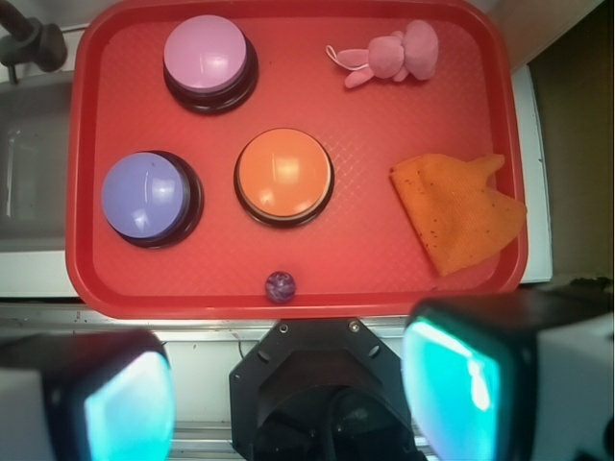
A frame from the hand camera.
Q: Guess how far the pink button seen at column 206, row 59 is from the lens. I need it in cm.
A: 25.9 cm.
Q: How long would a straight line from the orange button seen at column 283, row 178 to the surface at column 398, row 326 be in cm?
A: 16.1 cm.
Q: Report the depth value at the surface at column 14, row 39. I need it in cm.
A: 25.3 cm.
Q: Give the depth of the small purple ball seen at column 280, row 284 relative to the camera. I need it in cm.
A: 26.0 cm.
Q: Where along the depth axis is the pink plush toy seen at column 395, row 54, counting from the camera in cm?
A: 25.8 cm.
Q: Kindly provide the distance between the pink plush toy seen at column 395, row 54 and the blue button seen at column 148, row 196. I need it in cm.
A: 23.5 cm.
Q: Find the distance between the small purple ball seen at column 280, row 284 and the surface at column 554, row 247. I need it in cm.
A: 27.2 cm.
